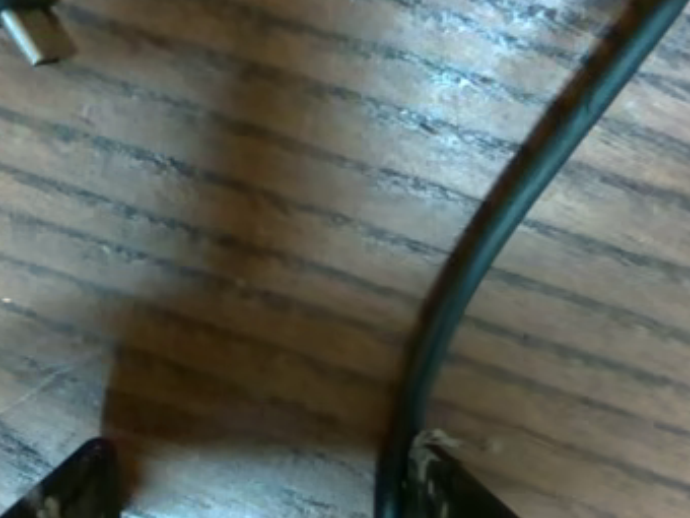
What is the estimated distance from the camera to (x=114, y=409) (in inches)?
3.63

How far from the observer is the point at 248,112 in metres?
0.085

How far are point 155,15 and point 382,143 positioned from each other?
1.32 inches

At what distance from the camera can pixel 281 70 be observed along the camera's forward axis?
8.4cm

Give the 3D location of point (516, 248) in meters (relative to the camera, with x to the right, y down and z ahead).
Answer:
(0.023, -0.001, 0.093)

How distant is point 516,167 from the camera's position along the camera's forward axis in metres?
0.090

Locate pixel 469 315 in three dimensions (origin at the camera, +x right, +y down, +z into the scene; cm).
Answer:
(1.7, 0.8, 9.5)

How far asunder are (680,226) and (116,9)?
80 mm

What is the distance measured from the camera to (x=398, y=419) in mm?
96

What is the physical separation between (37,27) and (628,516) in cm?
10.8

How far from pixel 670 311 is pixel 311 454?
5.5cm

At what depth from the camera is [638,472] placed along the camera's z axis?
4.08 inches

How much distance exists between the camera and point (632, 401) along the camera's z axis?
101mm

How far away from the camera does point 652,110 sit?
91 mm

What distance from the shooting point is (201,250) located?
0.289ft

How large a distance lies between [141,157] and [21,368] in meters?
0.035

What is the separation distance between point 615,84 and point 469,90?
0.059ft

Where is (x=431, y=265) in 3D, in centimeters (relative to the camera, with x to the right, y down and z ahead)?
(1.1, 0.1, 9.3)
